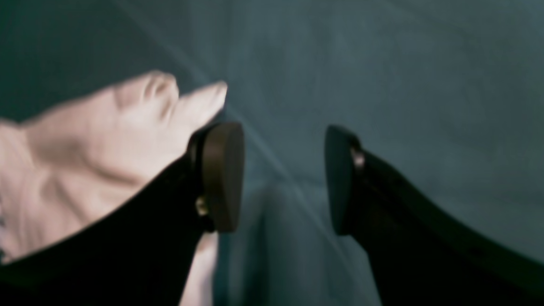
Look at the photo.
how far away is the spot at 502,149 from the camera in this shot
Reply in plain English.
The spot at 502,149 lies at roughly 125 mm from the camera.
how far away is the spot at 444,151 from the camera in this shot
Reply in plain English.
In camera coordinates, the spot at 444,151 has a depth of 134 mm.
Give me the difference in range between the spot at 196,50 and the spot at 496,115, the first being farther. Reply in plain English.
Measured from the camera, the spot at 196,50 sits behind the spot at 496,115 by 73 mm.
